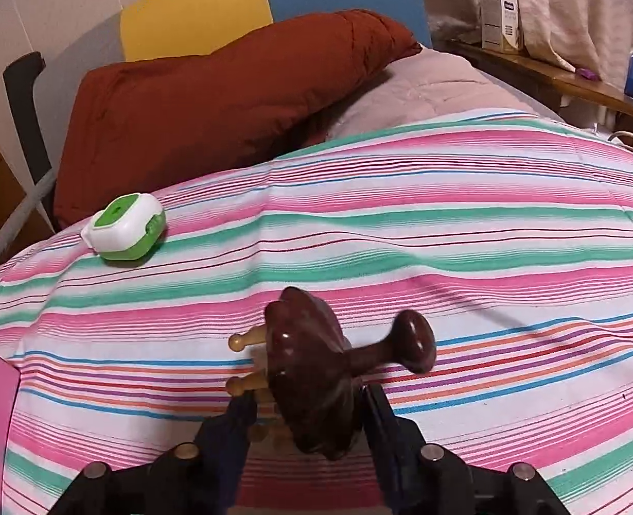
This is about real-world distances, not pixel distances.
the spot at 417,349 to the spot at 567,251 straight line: 151 mm
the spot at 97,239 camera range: 190 mm
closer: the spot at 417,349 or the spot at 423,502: the spot at 423,502
